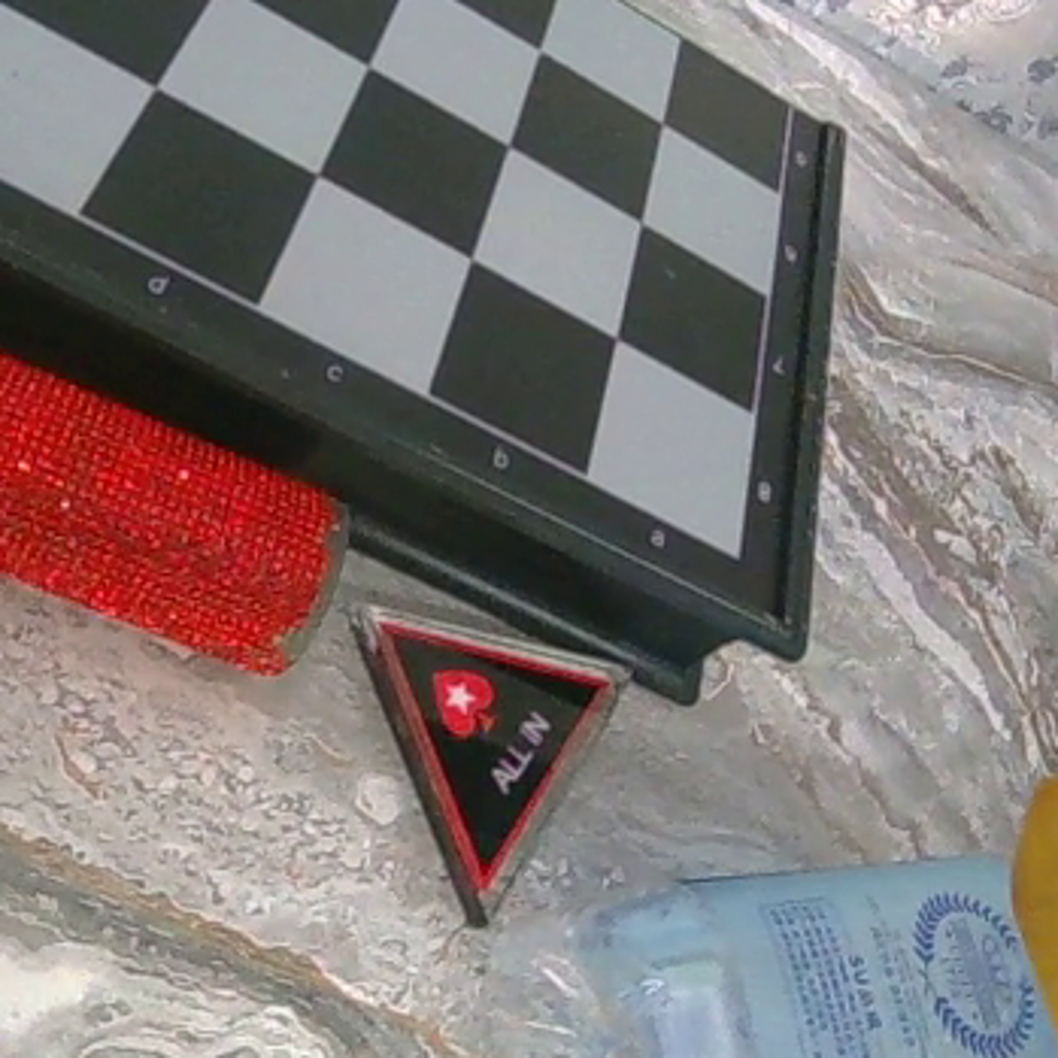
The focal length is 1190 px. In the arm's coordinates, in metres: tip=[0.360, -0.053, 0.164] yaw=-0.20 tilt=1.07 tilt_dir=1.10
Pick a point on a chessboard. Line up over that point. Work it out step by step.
Chessboard: pixel (325, 131)
Going straight down, the gripper lands at: (51, 1010)
Gap right in the picture ≈ 0.026 m
Gap up in the picture ≈ 0.178 m
Picture right, in the arm's axes = (cos(yaw), sin(yaw)) = (cos(-0.20), sin(-0.20)) = (0.980, -0.199)
Picture up, in the arm's axes = (-sin(yaw), cos(yaw)) = (0.199, 0.980)
Move = gap right × picture right + gap up × picture up = 0.026 × (0.980, -0.199) + 0.178 × (0.199, 0.980) = (0.061, 0.169) m
New position = tip + move = (0.360, -0.053) + (0.061, 0.169) = (0.421, 0.116) m
Length of the move = √(0.061² + 0.169²) = 0.180 m
Lined up before the move (within 0.02 m)? 0.180 ≥ 0.02, so no
